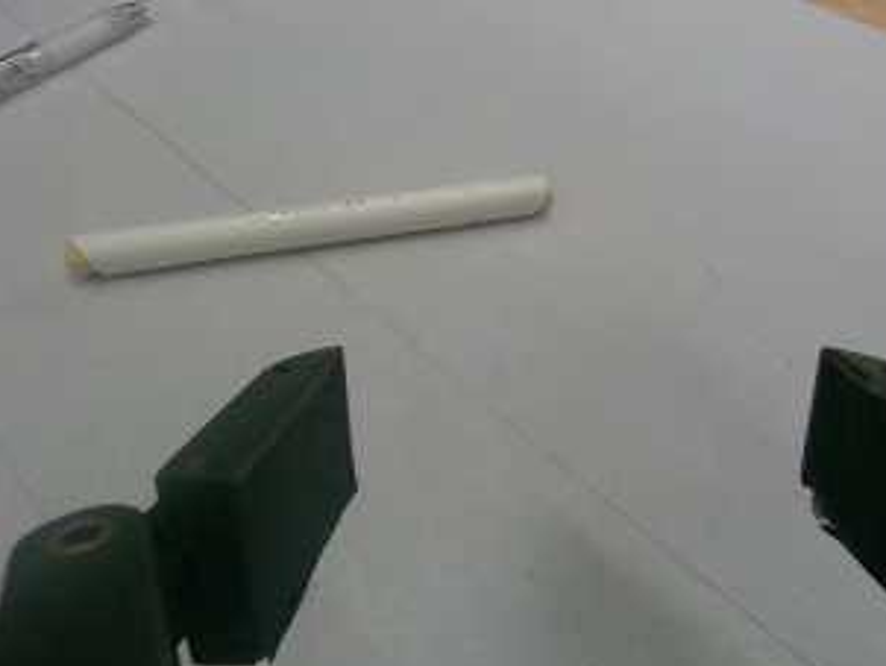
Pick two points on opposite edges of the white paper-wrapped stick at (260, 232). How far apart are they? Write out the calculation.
Physical span ≈ 14.8 cm
Edges: (65, 259), (554, 193)
Span in pixels = sqrt((554 - 65)^2 + (259 - 193)^2) = 493 px
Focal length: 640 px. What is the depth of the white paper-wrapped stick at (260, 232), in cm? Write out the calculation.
Distance = focal length * physical span / span in pixels = 640 * 14.8 / 493 = 19.2 cm
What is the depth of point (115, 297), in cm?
18.6
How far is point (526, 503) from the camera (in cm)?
15.3
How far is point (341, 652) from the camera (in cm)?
13.1
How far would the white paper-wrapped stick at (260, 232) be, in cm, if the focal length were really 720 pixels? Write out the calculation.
Distance = focal length * physical span / span in pixels = 720 * 14.8 / 493 = 21.6 cm
